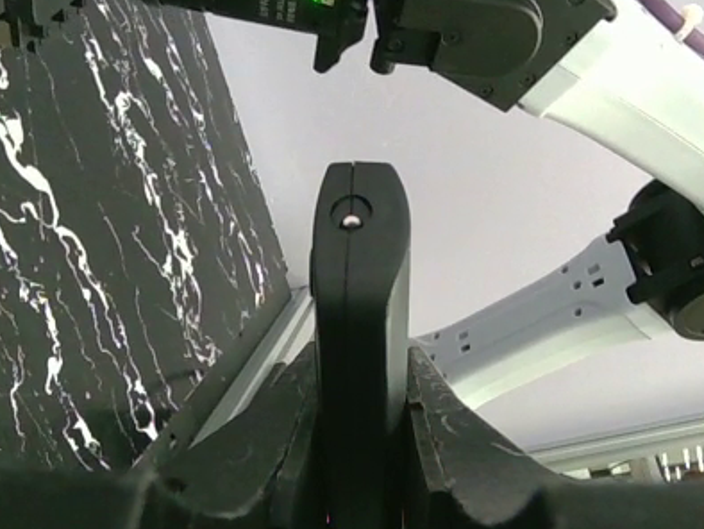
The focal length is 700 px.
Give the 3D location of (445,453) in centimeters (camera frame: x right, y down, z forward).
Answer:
(1.2, 2.4, 8.8)

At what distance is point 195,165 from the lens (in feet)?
2.009

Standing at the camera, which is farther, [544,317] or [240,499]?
[544,317]

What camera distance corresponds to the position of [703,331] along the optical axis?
1.352 feet

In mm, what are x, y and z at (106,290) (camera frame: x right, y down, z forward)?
(-150, 16, 429)

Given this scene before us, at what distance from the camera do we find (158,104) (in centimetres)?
56.8

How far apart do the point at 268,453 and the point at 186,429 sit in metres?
0.421

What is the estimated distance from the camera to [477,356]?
1.599 ft

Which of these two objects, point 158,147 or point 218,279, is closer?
point 158,147

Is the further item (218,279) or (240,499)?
(218,279)

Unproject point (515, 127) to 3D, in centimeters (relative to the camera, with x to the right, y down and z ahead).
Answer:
(18.6, -15.5, 78.7)

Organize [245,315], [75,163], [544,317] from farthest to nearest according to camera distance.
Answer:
[245,315] > [544,317] > [75,163]

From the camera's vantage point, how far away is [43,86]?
417 millimetres

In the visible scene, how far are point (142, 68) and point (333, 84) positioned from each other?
0.958 feet

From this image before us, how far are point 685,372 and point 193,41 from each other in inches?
27.13

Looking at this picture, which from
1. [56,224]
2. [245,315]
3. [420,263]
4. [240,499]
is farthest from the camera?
[420,263]

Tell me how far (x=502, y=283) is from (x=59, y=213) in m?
0.571

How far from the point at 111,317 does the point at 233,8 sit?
0.780 ft

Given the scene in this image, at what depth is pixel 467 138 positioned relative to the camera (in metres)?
0.799

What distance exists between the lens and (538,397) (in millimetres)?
894

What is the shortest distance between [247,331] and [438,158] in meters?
0.321

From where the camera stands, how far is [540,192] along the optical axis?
0.806 metres

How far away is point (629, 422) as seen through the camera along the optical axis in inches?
34.84
